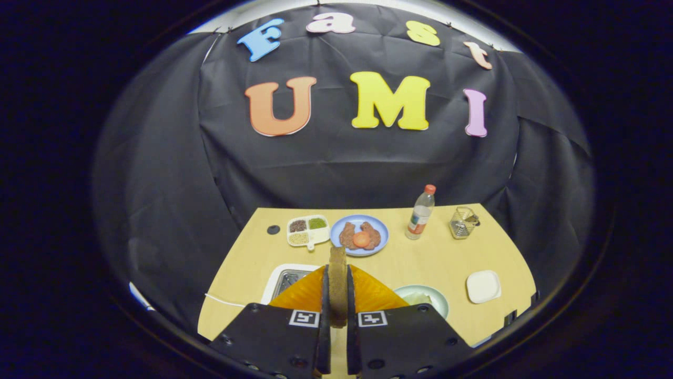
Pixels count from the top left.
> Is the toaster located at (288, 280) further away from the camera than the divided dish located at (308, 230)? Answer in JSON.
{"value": false}
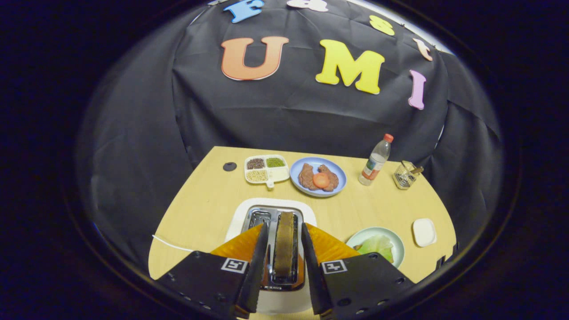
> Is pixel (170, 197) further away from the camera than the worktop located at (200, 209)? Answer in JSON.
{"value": true}
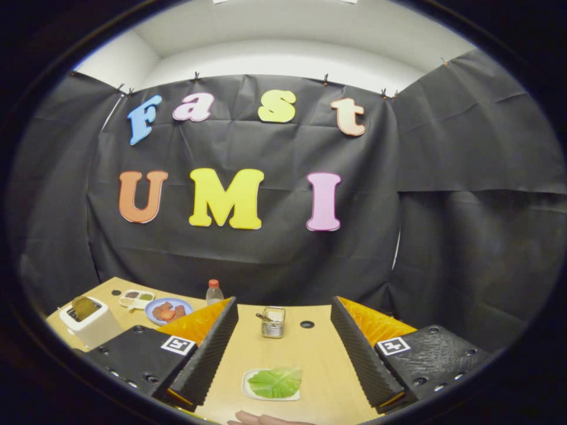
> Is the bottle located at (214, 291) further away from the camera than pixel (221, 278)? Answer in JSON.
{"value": false}
